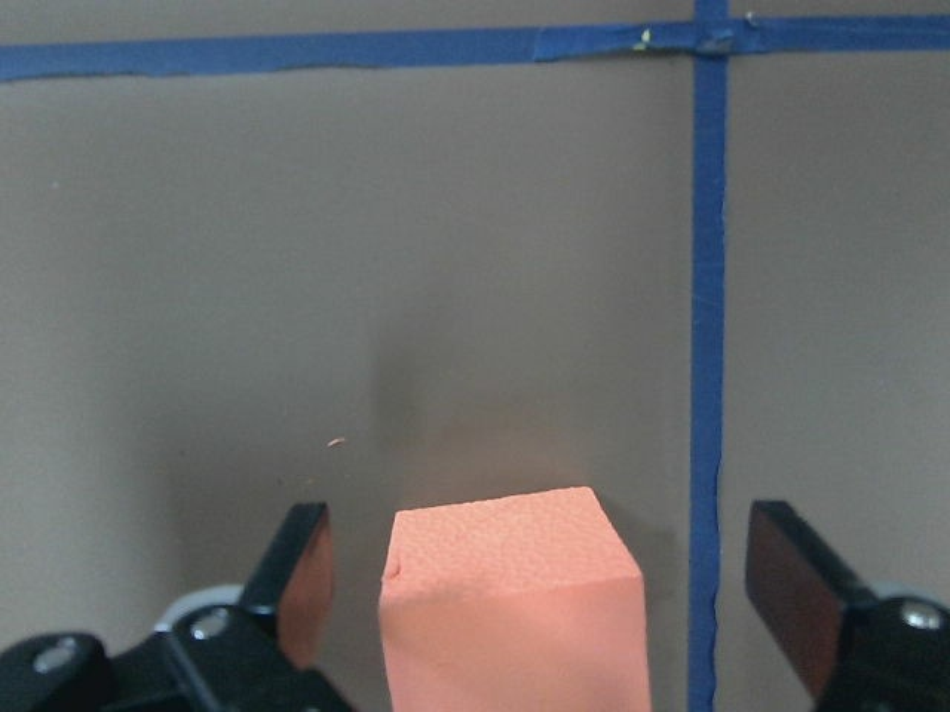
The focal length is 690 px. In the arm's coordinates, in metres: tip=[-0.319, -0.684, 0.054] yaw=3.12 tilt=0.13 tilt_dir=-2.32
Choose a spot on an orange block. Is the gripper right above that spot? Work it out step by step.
Orange block: at (512, 608)
Going straight down, the gripper lands at: (515, 463)
Error right in the image: about -0.007 m
Error up in the image: about -0.016 m
Image right, in the arm's axes = (cos(yaw), sin(yaw)) = (cos(3.12), sin(3.12)) = (-1.000, 0.022)
Image up, in the arm's axes = (-sin(yaw), cos(yaw)) = (-0.022, -1.000)
Move = error right * image right + error up * image up = -0.007 * (-1.000, 0.022) + (-0.016) * (-0.022, -1.000) = (0.007, 0.016) m
New position = tip + move = (-0.319, -0.684) + (0.007, 0.016) = (-0.312, -0.668) m
Length of the move = sqrt(0.007^2 + 0.016^2) = 0.017 m
Lined up (within 0.02 m)? 0.017 < 0.02, so yes
